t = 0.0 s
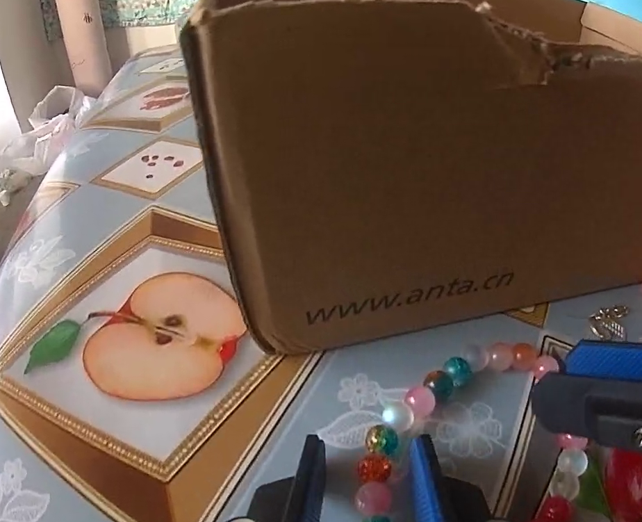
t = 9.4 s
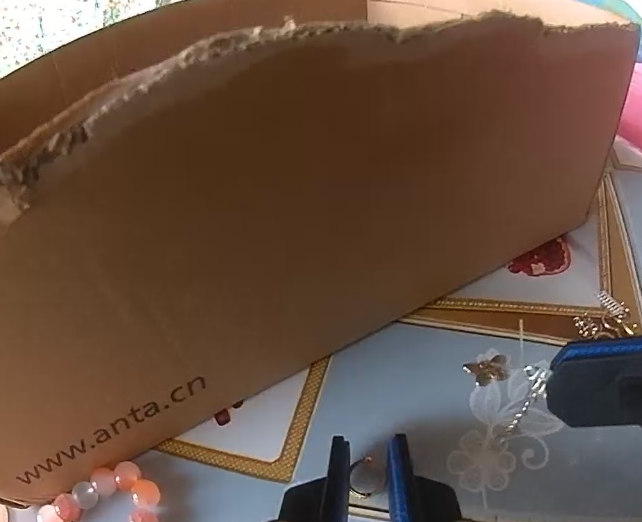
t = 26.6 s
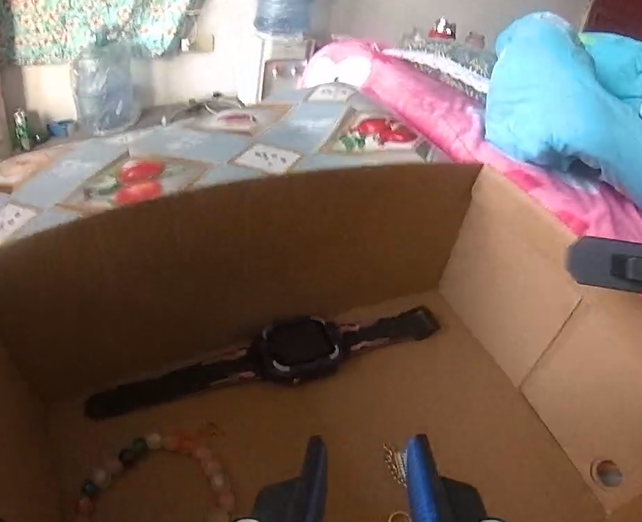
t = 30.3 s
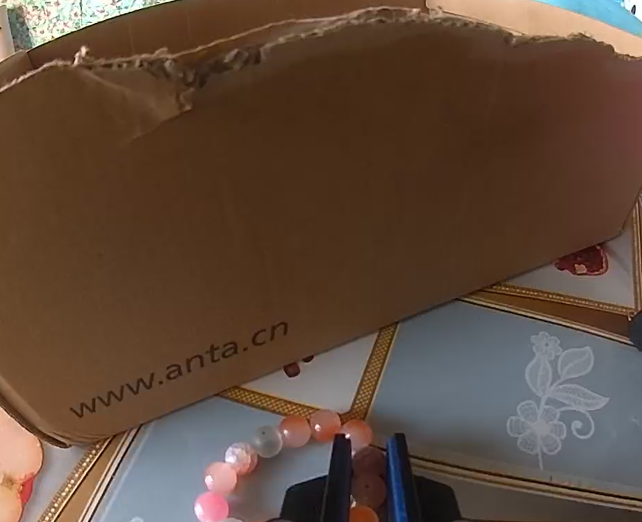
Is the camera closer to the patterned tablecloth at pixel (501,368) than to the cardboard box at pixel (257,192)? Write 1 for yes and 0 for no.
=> 0
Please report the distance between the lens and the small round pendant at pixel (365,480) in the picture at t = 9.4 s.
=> 0.118 m.
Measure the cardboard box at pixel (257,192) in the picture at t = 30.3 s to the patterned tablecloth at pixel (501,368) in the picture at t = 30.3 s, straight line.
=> 0.106 m.
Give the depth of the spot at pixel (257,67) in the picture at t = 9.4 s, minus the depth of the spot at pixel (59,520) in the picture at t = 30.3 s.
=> -0.024 m.
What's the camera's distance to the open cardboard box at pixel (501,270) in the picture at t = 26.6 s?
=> 0.255 m.
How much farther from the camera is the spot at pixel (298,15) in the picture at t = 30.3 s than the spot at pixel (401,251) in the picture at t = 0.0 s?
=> 0.145 m.
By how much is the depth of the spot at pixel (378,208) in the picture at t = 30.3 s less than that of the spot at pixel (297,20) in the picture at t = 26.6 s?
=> 1.550 m.
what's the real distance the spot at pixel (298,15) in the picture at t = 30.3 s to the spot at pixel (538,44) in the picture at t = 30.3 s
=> 0.215 m.
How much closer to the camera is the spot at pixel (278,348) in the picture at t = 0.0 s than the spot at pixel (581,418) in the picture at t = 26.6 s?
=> 0.058 m.
